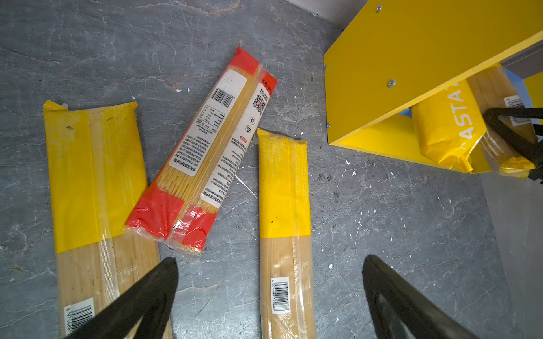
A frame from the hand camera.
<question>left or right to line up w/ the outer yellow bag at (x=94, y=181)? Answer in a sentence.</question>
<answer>To center on the outer yellow bag at (x=94, y=181), the arm must translate left.</answer>
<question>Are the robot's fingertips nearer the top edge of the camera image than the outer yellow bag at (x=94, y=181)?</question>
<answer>No.</answer>
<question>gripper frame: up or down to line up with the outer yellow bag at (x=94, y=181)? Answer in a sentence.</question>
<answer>To aim directly at the outer yellow bag at (x=94, y=181), the end effector must shift, in its own frame, down.</answer>
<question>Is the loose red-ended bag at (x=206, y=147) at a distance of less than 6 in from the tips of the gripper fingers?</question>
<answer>No</answer>
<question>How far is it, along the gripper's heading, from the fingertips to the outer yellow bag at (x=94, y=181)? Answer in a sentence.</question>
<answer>Measured along the approach axis, the fingertips are short of the outer yellow bag at (x=94, y=181) by 4.4 in.</answer>
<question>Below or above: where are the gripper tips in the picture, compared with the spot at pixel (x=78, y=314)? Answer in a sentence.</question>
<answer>The gripper tips appear above the spot at pixel (x=78, y=314) in the picture.</answer>
